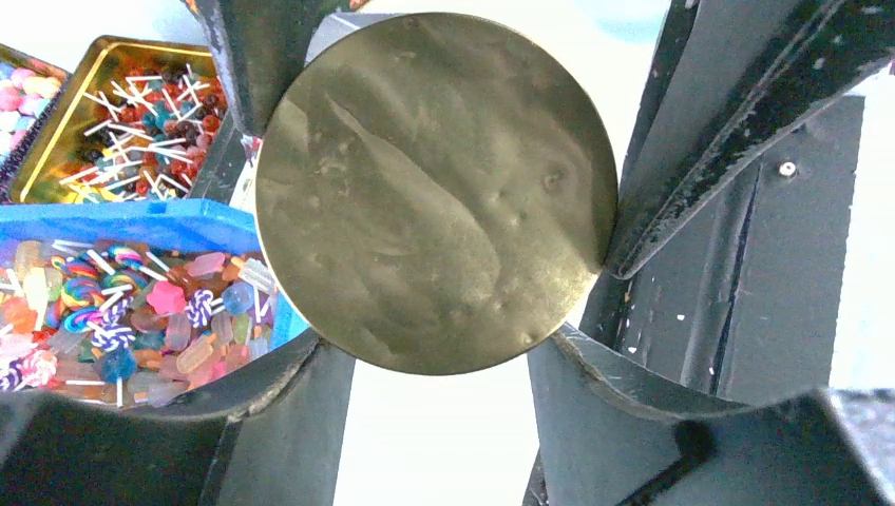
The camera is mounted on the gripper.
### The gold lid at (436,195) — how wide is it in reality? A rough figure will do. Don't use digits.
Eight centimetres

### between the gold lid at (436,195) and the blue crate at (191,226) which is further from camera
The blue crate

